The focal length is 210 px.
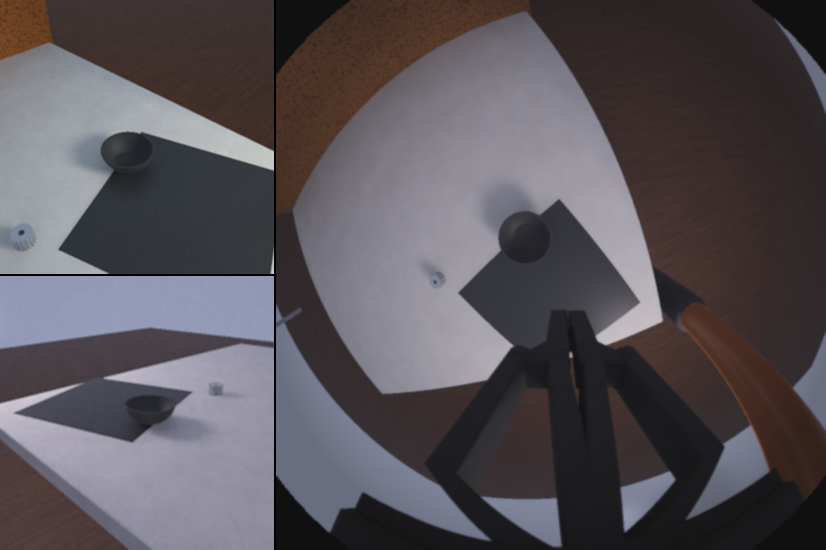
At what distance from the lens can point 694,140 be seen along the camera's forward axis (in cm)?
81.4

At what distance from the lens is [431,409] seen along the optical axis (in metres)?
1.472

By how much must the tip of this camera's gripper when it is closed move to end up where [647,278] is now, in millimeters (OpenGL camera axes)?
(187, 20, -280)

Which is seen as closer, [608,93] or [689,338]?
[608,93]

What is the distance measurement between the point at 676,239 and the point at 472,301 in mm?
1047

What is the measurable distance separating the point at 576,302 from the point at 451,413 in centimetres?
183.3

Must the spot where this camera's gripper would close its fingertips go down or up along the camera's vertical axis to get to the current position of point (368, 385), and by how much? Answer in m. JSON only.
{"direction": "down", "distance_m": 1.169}

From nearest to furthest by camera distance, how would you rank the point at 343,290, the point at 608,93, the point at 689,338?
the point at 343,290
the point at 608,93
the point at 689,338

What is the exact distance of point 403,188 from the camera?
34.1 centimetres

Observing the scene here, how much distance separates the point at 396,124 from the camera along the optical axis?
29.3 centimetres

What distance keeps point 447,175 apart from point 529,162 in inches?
6.30

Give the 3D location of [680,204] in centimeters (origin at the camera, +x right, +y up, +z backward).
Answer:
(69.2, 37.4, -93.6)

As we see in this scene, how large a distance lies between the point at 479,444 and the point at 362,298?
25.08 inches

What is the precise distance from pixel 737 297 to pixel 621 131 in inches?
52.88

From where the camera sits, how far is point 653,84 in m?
0.723

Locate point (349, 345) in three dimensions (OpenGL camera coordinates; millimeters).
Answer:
(-719, -251, -483)

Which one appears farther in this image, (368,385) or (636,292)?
(368,385)

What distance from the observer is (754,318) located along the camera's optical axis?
1167 millimetres

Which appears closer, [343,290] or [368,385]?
[343,290]

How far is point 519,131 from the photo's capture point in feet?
1.034

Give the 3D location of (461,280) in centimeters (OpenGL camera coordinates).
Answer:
(-18.2, -1.1, -40.2)

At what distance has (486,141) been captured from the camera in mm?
320

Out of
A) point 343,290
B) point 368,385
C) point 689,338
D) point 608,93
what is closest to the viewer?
point 343,290

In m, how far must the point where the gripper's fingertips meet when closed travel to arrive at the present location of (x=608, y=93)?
1.177

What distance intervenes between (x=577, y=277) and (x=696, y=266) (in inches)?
40.54

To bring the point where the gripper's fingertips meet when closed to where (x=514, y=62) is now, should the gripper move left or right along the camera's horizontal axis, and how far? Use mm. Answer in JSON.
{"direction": "left", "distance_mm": 82}

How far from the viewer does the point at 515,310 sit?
419 millimetres
